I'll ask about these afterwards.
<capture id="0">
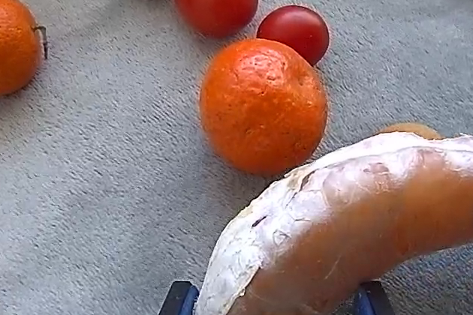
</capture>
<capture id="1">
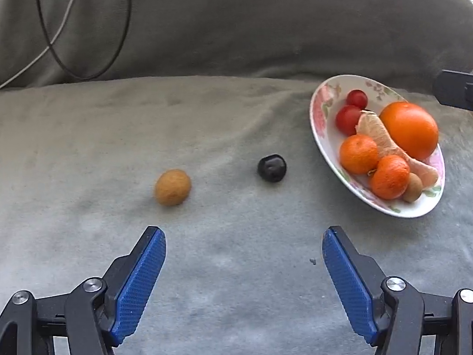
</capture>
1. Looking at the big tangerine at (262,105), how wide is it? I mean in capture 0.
38 mm
